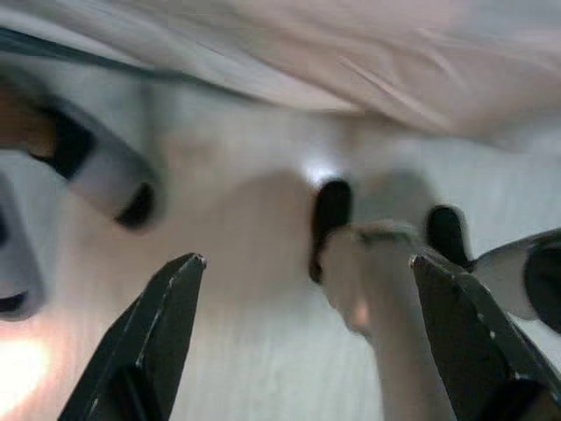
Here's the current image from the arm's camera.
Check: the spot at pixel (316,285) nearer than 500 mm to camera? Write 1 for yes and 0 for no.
0
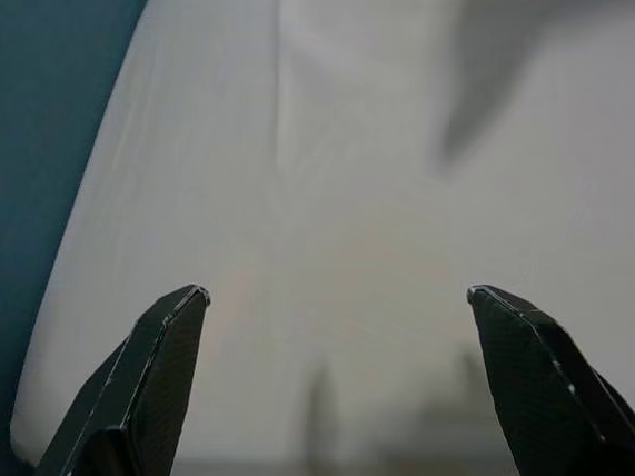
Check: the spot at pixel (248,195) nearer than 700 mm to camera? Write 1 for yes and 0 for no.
1
